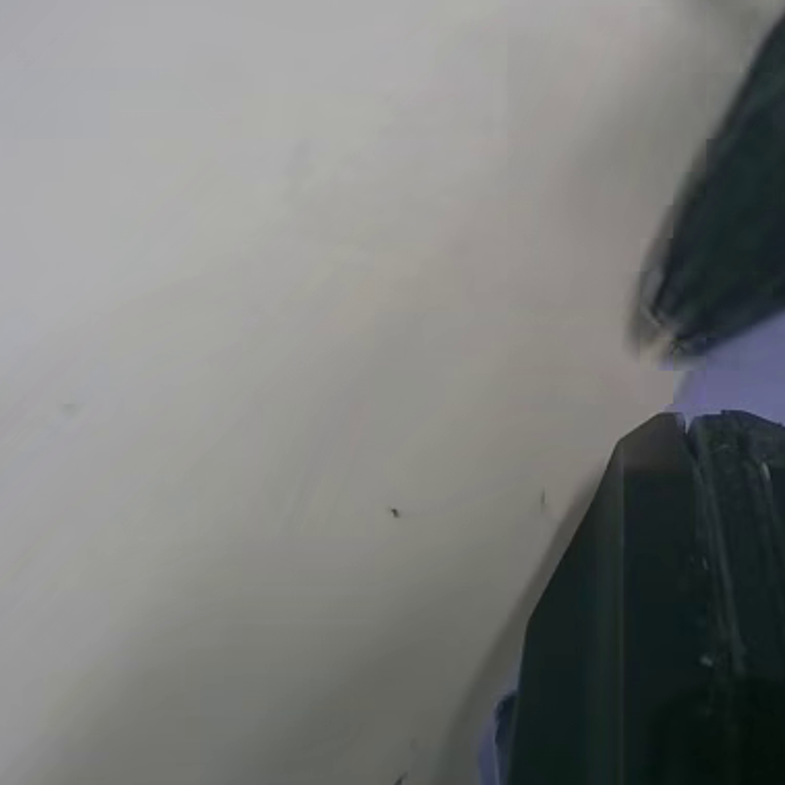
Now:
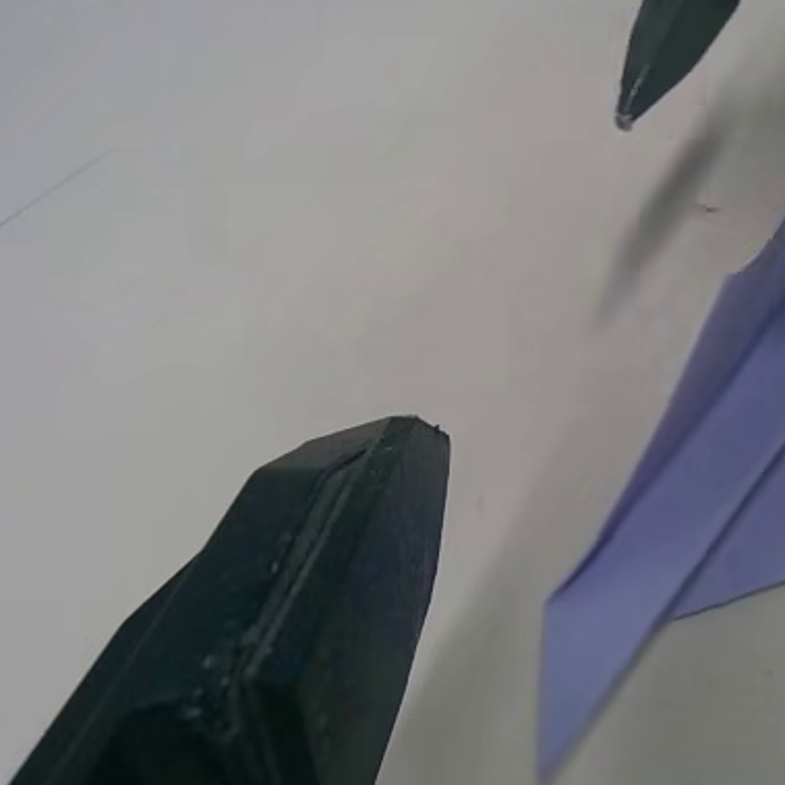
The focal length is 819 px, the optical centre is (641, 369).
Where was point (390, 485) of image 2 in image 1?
on the gripper
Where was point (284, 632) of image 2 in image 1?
on the gripper
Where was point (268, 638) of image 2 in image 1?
on the gripper
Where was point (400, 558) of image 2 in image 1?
on the gripper
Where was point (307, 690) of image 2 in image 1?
on the gripper
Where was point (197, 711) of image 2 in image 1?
on the gripper
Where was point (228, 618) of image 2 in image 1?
on the gripper
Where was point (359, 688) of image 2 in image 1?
on the gripper
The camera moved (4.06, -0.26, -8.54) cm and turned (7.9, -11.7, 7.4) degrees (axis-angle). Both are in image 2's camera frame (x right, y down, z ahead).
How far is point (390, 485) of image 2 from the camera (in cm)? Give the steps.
In image 1: it moves with the camera, so can't triangulate
Depth by eye ≈ 7.8 cm
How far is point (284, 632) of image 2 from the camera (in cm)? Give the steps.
In image 1: it moves with the camera, so can't triangulate
Depth by eye ≈ 5.8 cm
